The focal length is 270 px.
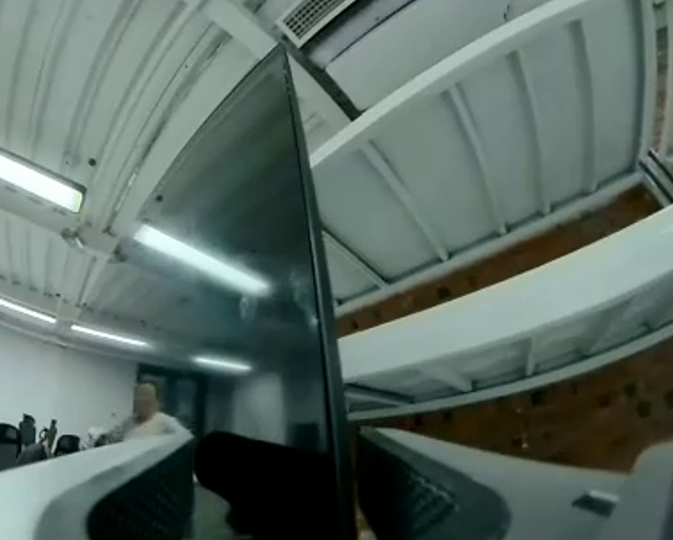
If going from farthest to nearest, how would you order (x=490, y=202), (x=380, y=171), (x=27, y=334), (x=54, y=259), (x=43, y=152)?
(x=27, y=334), (x=54, y=259), (x=43, y=152), (x=490, y=202), (x=380, y=171)

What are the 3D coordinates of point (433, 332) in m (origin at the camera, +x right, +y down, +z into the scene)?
(0.105, 0.064, 0.284)

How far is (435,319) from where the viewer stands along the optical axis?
288 millimetres

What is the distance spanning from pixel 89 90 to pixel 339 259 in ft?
5.420

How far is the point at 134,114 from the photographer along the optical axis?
3.839 ft

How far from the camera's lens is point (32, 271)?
193.5 cm

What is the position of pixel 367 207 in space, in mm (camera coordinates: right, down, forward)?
(81, -159, 698)

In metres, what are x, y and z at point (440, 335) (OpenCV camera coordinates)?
(0.111, 0.067, 0.278)

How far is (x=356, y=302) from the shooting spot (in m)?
1.066

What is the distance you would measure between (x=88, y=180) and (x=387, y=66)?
1983mm

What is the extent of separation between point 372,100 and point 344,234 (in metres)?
0.739

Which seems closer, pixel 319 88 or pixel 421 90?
pixel 421 90

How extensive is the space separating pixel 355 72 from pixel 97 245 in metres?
2.250

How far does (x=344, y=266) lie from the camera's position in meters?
0.889

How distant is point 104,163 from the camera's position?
4.309 feet

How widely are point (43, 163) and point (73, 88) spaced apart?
680 millimetres

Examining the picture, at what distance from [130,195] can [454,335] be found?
2.190m

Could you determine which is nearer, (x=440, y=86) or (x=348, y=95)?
(x=440, y=86)

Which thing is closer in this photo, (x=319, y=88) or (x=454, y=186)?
(x=454, y=186)

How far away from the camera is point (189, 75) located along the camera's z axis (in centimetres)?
111.8

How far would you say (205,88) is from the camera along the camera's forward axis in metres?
1.195

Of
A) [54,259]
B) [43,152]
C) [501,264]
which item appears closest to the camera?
[501,264]

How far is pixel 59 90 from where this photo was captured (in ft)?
2.875
